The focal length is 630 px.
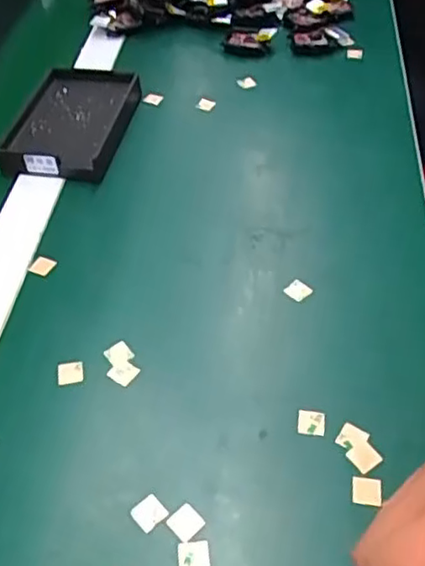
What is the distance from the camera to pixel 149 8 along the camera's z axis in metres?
0.701

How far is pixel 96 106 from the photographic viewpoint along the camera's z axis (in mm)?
580

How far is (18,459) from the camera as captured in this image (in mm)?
364

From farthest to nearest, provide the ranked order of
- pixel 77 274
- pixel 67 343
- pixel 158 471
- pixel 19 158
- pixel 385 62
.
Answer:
pixel 385 62 > pixel 19 158 > pixel 77 274 > pixel 67 343 > pixel 158 471

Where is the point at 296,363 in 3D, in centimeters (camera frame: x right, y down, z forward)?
(5.3, 5.1, 40.2)

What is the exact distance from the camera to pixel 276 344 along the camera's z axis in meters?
0.414

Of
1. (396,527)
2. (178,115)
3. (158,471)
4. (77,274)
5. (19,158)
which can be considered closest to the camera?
(396,527)

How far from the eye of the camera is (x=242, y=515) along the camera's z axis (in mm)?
339

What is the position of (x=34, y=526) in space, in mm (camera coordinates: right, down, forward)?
(-95, 130, 337)

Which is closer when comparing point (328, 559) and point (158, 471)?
point (328, 559)

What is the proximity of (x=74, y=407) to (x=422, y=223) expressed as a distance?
29.7cm

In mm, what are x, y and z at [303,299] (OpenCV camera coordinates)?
(64, 12, 441)

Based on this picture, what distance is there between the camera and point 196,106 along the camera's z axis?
0.602 meters

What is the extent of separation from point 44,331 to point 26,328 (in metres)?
0.013

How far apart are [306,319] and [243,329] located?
0.045 m

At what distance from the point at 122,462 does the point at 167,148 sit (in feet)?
0.955

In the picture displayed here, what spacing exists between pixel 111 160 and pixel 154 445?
26.7 cm

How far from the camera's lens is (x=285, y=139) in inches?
21.87

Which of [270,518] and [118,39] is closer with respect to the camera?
[270,518]

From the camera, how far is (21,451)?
1.207 ft

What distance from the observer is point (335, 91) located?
0.617 meters

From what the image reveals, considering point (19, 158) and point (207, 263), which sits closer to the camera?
point (207, 263)

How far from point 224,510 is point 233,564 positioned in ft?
0.094
